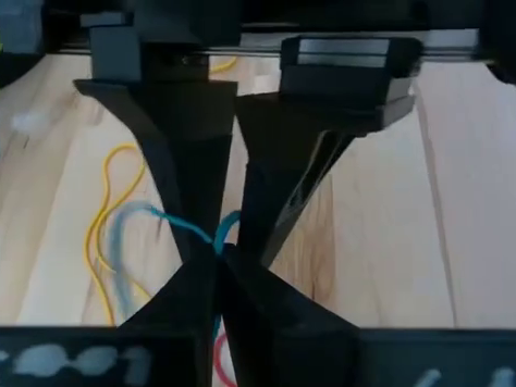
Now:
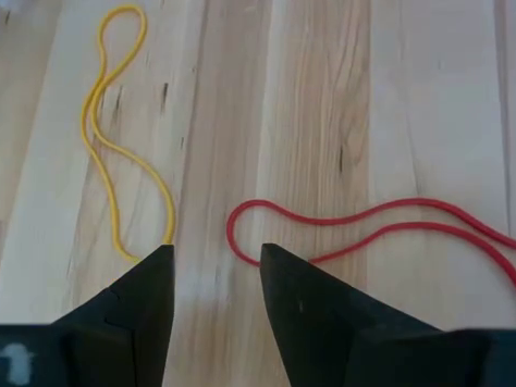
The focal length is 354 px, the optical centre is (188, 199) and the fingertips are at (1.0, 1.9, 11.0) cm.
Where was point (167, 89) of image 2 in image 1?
[161, 221]
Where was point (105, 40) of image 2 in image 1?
[109, 172]
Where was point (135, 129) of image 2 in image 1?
[133, 255]
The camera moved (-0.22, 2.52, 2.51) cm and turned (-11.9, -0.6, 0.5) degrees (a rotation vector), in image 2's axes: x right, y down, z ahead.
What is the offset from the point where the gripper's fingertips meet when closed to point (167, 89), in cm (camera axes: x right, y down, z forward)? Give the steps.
In image 1: (161, 221)
Lens distortion: small
Corrected for the turn = (161, 221) rotated by (11.9, 0.6, -0.5) degrees = (164, 147)
Disparity in y = 147 - 89 = 58 px
Pixels from centre = 147 - 199 = -52 px
Depth = (focal length × move down - pixels from centre × move ahead) / disparity = (354 × 2.52 - (-52) × 2.51) / 58 = (892.08 - (-130.52)) / 58 = 1022.6 / 58 = 17.6 cm
Right of the camera = (x - centre x) × depth / focal length = (167 - 188) × 17.6 / 354 = -1.0 cm
Down from the camera = (y - centre y) × depth / focal length = (89 - 199) × 17.6 / 354 = -5.5 cm
From the fingertips = (right, down, depth) - fingertips = (-1.0, -5.5, 17.6) - (1.0, 1.9, 11.0) = (-2.0, -7.4, 6.6) cm
Between the fingers? no
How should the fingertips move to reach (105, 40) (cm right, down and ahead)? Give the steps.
In image 1: (109, 172)
Lens distortion: small
Corrected for the turn = (109, 172) rotated by (11.9, 0.6, -0.5) degrees = (109, 97)
Disparity in y = 97 - 40 = 57 px
Pixels from centre = 97 - 199 = -102 px
Depth = (focal length × move down - pixels from centre × move ahead) / disparity = (354 × 2.52 - (-102) × 2.51) / 57 = (892.08 - (-256.02)) / 57 = 1148.1 / 57 = 20.1 cm
Right of the camera = (x - centre x) × depth / focal length = (105 - 188) × 20.1 / 354 = -4.7 cm
Down from the camera = (y - centre y) × depth / focal length = (40 - 199) × 20.1 / 354 = -9.0 cm
From the fingertips = (right, down, depth) - fingertips = (-4.7, -9.0, 20.1) - (1.0, 1.9, 11.0) = (-5.7, -10.9, 9.1) cm
Between the fingers? no
